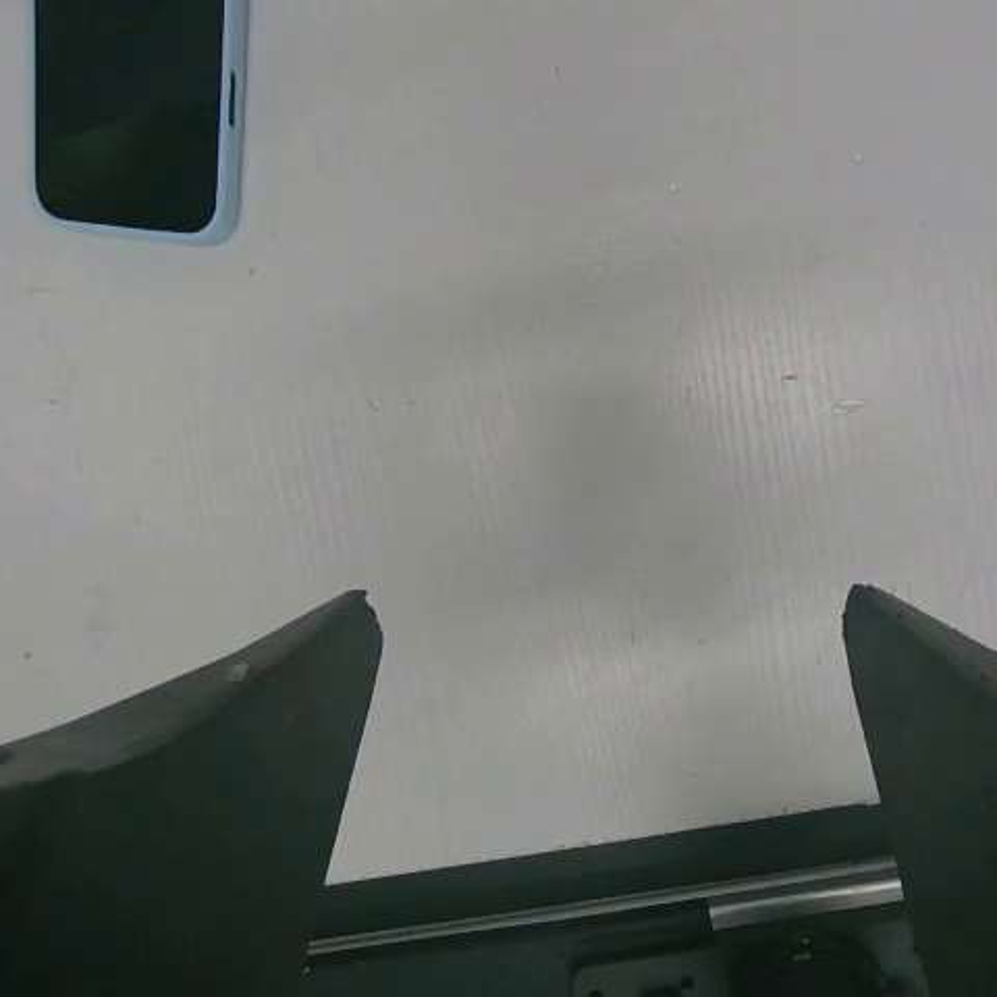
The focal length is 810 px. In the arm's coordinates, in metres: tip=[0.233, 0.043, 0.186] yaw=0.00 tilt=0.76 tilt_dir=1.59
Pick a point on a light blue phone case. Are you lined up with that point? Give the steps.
Light blue phone case: at (237, 61)
Where the gripper would land if it went straight down: (625, 499)
Offset right in the picture ≈ -0.142 m
Offset up in the picture ≈ 0.164 m
Picture right, in the arm's axes = (cos(yaw), sin(yaw)) = (cos(0.00), sin(0.00)) = (1.000, 0.000)
Picture up, in the arm's axes = (-sin(yaw), cos(yaw)) = (0.000, 1.000)
Move = offset right × picture right + offset up × picture up = -0.142 × (1.000, 0.000) + 0.164 × (0.000, 1.000) = (-0.142, 0.164) m
Target = tip + move = (0.233, 0.043) + (-0.142, 0.164) = (0.091, 0.207) m
Length of the move = √((-0.142)² + 0.164²) = 0.217 m
Lined up (within 0.02 m)? 0.217 ≥ 0.02, so no
